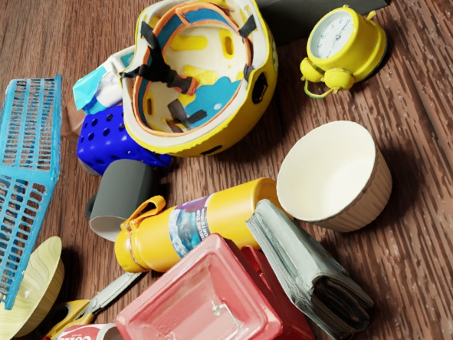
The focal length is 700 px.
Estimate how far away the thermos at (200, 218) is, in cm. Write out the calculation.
Edge pixels: (113, 246), (280, 204)
Actual size parallel to the image plane ≈ 20.8 cm
Apparent size = √((280 − 113)² + (246 − 204)²) = 172 px
Depth = focal length × actual size ÷ apparent size = 700 × 20.8 ÷ 172 = 84.7 cm
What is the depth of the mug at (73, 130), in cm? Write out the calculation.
Edge pixels: (68, 96), (85, 172)
Actual size parallel to the image plane ≈ 12.6 cm
Apparent size = √((85 − 68)² + (172 − 96)²) = 78 px
Depth = focal length × actual size ÷ apparent size = 700 × 12.6 ÷ 78 = 113.1 cm
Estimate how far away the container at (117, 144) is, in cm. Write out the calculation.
Edge pixels: (77, 156), (172, 156)
Actual size parallel to the image plane ≈ 13.8 cm
Apparent size = 172 − 77 = 95 px
Depth = focal length × actual size ÷ apparent size = 700 × 13.8 ÷ 95 = 101.7 cm
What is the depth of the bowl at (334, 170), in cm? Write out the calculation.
Edge pixels: (276, 178), (392, 178)
Actual size parallel to the image plane ≈ 12.0 cm
Apparent size = 392 − 276 = 116 px
Depth = focal length × actual size ÷ apparent size = 700 × 12.0 ÷ 116 = 72.4 cm
